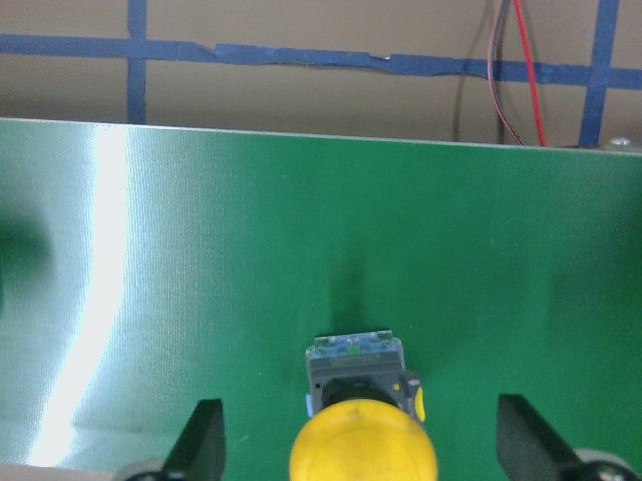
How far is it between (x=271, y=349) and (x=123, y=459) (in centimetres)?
8.4

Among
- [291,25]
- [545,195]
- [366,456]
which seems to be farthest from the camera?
[291,25]

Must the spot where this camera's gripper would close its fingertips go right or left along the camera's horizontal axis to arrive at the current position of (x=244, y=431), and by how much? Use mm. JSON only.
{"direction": "left", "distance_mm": 46}

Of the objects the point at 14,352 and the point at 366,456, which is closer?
the point at 366,456

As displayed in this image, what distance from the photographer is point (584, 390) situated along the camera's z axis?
190 mm

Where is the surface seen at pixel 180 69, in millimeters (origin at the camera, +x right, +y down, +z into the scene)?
(-77, -88, 242)

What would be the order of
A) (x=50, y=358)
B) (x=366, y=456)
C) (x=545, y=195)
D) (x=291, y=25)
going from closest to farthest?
(x=366, y=456), (x=545, y=195), (x=50, y=358), (x=291, y=25)

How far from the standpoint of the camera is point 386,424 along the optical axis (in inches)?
5.48

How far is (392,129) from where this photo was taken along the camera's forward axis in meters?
0.24

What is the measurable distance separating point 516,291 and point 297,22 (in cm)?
16.7

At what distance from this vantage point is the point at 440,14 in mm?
231

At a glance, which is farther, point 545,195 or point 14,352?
point 14,352

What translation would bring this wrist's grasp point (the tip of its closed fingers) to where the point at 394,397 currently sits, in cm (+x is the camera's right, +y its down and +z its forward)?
(1.4, 0.0, 1.3)

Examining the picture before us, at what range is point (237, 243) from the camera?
0.616ft

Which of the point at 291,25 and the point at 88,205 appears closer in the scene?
the point at 88,205

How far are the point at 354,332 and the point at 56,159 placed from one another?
0.456 feet

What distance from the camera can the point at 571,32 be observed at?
0.754 feet

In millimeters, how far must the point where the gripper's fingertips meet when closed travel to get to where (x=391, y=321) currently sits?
43

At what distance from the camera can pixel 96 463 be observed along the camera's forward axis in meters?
0.20

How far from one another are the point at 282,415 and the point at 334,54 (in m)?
0.18

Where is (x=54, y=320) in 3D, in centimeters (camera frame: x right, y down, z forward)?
(-11.6, 3.5, 19.6)

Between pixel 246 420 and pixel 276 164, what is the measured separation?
0.357 feet

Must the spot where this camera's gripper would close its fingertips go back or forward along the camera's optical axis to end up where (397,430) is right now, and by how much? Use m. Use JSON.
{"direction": "back", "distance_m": 0.021}

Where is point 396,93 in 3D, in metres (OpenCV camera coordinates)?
(0.036, -0.074, 0.239)

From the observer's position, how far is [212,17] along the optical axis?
0.24 metres

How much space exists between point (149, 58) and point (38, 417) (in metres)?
0.18

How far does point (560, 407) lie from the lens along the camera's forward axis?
0.19 metres
